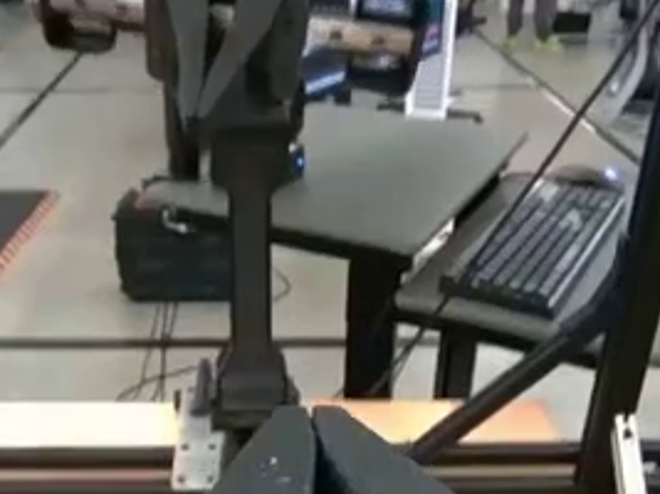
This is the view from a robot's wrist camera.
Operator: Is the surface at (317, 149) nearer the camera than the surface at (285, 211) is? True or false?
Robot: false
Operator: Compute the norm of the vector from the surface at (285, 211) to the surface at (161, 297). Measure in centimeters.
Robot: 186.1
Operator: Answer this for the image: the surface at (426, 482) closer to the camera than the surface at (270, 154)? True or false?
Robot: true
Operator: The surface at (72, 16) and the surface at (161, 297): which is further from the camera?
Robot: surface at (161, 297)
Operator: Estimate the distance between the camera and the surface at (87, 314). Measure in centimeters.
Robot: 286.3
